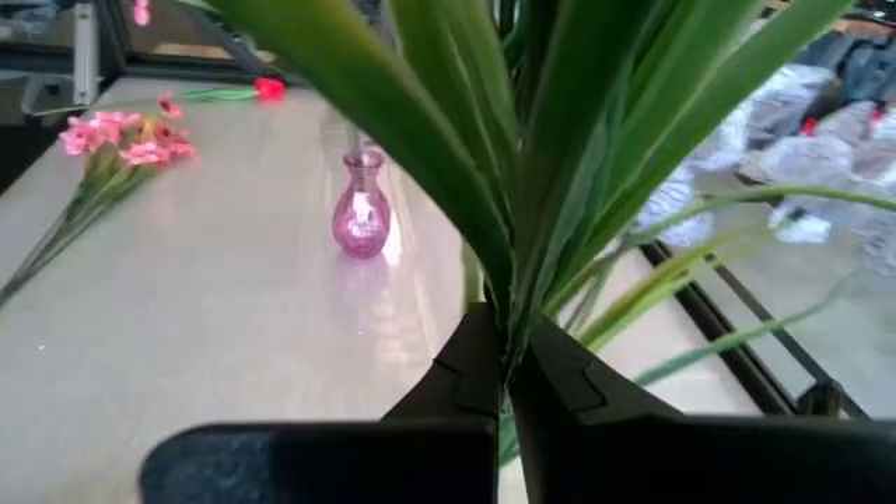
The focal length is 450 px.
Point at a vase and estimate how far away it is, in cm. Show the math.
Position in the image: (361, 214)
Endpoints: (361, 150), (361, 258)
Apparent span = 258 - 150 = 108 px
Actual span ≈ 10.8 cm
Distance from the camera = focal length × actual span / apparent span = 450 × 10.8 / 108 = 45.0 cm
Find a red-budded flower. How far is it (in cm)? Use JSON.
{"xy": [269, 86], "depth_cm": 74.1}
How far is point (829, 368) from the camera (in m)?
1.55
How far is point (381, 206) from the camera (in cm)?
44.8
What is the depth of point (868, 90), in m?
2.69
